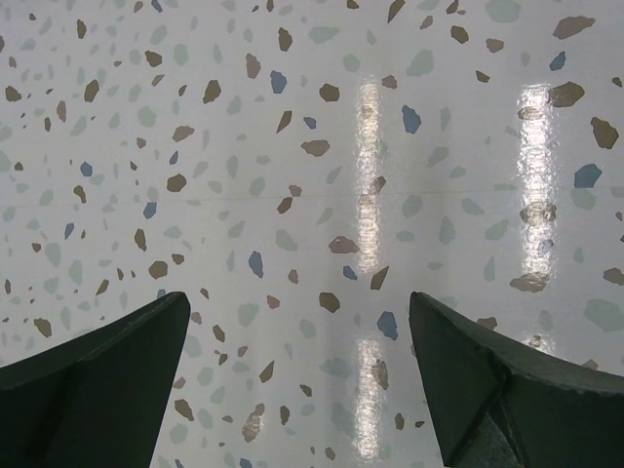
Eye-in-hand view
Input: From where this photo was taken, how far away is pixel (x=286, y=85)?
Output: Around 27.8 cm.
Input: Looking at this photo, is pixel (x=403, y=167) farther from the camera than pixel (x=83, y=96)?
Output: Nope.
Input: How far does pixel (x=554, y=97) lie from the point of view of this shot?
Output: Around 22.2 cm.
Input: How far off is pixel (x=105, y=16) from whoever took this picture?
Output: Around 33.6 cm.
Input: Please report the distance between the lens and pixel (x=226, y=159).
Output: Around 29.0 cm.
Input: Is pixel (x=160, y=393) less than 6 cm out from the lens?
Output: Nope.
